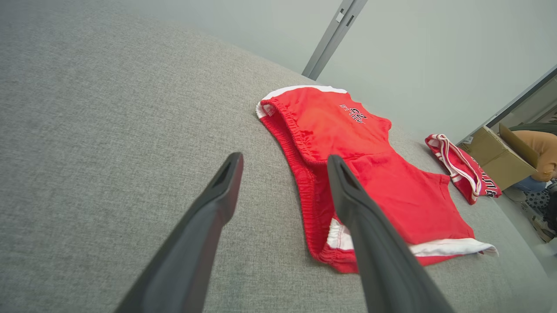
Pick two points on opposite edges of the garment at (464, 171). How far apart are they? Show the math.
Real size ~ 14.8 cm
Edge pixels: (435, 134), (483, 195)
Size in the image = sqrt((483 - 435)**2 + (195 - 134)**2) = 78 px
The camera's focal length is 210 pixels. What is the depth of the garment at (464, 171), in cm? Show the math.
Distance = focal length * real size / size in the image = 210 * 14.8 / 78 = 39.8 cm
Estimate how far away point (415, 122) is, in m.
0.922
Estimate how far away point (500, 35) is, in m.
0.680
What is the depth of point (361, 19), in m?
0.664
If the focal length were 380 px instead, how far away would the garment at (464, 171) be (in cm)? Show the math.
Distance = focal length * real size / size in the image = 380 * 14.8 / 78 = 72.1 cm
